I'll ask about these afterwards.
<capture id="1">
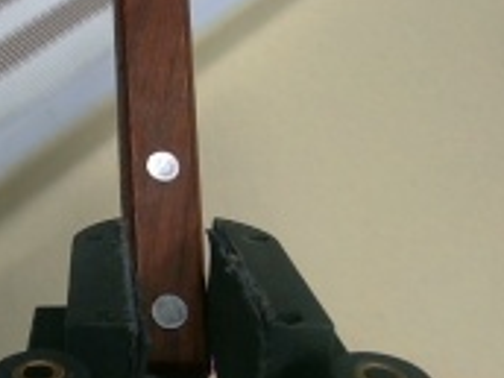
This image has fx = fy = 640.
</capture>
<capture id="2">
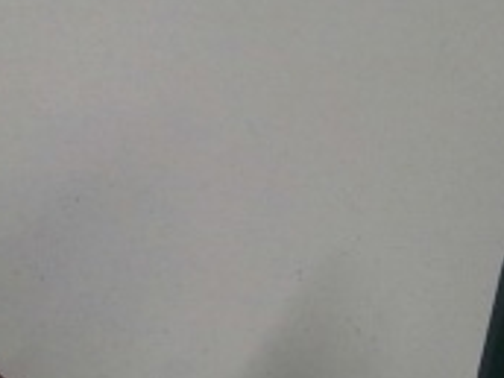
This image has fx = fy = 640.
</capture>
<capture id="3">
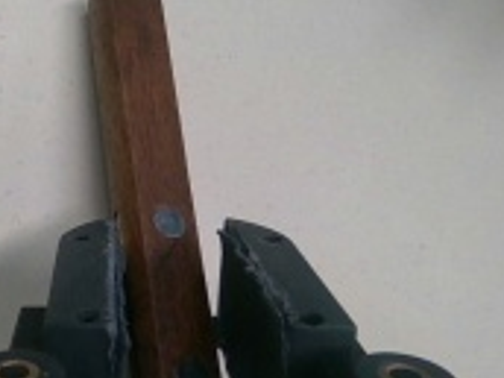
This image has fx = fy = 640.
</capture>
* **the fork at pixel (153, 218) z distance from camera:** 0.10 meters
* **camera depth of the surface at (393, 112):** 0.20 meters
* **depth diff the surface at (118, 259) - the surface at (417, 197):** -0.10 meters
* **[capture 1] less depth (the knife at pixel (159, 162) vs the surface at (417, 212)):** The knife at pixel (159, 162)
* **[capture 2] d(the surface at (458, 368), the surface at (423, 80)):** 0.09 meters
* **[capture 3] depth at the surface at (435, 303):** 0.17 meters
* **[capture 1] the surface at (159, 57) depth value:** 0.10 meters
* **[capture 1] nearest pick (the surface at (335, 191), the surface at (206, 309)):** The surface at (206, 309)
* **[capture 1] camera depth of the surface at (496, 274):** 0.20 meters
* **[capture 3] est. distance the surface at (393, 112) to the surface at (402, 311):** 0.06 meters
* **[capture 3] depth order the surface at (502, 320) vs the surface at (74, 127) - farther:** The surface at (502, 320)
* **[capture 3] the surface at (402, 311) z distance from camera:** 0.16 meters
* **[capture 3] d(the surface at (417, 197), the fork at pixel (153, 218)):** 0.10 meters
